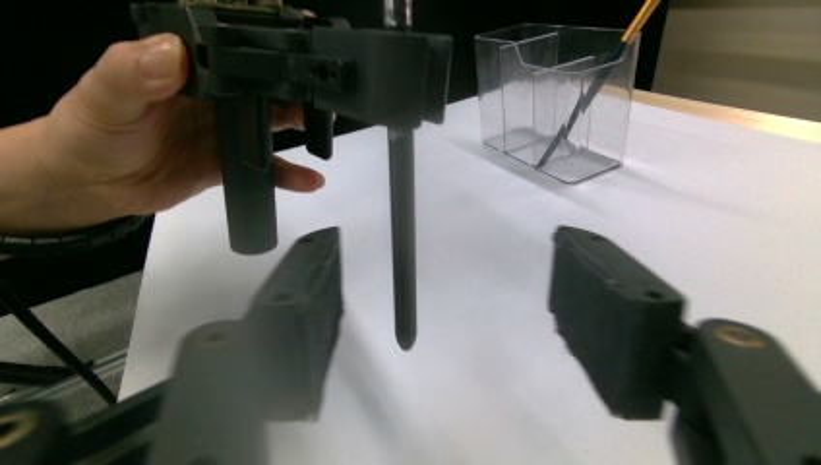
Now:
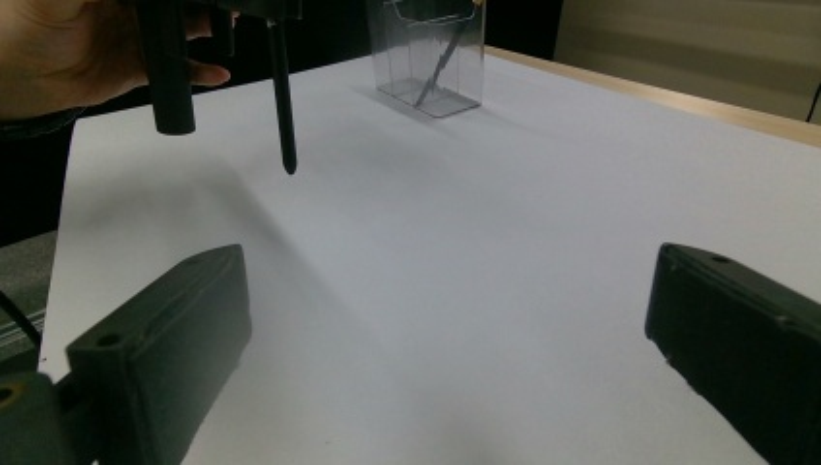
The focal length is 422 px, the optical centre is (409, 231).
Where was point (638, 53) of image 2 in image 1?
[757, 74]
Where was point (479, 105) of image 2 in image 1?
[620, 165]
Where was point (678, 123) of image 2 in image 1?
out of view
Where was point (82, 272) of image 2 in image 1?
hidden
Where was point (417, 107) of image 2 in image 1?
[539, 168]
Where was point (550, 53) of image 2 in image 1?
[650, 80]
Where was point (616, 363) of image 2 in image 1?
out of view
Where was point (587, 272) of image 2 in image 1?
out of view
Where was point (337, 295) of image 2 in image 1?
out of view
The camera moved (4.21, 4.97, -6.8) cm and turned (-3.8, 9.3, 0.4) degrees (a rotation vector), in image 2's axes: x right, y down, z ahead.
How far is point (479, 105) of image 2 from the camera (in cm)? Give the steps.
In image 1: (620, 165)
Lens distortion: small
Without the rotation = (620, 165) rotated by (3.8, -9.3, -0.4) degrees = (542, 140)
Disparity in x = 542 − 479 = 63 px
Pixels from centre = 542 − 409 = 133 px
Depth = (focal length × move right − pixels from centre × move ahead) ÷ disparity = (422 × 4.21 − 133 × (-6.8)) ÷ 63 = (1776.62 − (-904.4)) ÷ 63 = 2681.02 ÷ 63 = 42.6 cm
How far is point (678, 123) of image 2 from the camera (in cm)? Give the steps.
In image 1: out of view, so can't triangulate
Depth by eye ≈ 36.6 cm
